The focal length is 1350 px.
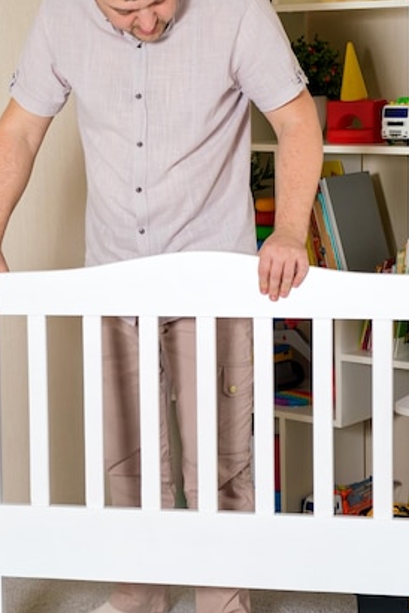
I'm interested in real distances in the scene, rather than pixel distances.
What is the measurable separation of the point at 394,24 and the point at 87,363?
1.25m

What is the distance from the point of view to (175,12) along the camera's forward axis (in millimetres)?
2037

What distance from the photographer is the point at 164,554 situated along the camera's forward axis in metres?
2.01

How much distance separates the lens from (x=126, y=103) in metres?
2.09

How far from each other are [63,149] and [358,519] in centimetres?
124

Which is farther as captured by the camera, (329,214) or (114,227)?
(329,214)

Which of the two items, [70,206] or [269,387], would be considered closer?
[269,387]

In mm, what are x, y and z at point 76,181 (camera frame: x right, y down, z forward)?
(-275, -270, 2903)

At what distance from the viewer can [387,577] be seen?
1931mm

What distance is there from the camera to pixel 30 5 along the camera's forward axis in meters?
2.75

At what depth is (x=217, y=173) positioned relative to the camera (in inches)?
83.9

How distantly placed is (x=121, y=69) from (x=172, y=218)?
0.80 ft

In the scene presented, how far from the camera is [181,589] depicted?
8.52 feet

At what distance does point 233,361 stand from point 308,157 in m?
0.35

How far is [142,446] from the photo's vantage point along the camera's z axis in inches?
79.7

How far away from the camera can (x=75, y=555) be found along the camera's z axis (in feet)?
6.71

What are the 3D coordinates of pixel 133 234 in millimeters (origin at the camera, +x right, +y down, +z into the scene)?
(-114, -115, 2159)

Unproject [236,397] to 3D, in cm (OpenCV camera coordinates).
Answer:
(5, 15, 218)

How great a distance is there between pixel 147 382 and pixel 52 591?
763 mm

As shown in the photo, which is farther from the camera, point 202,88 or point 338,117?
point 338,117

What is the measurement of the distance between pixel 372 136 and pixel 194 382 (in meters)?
0.78
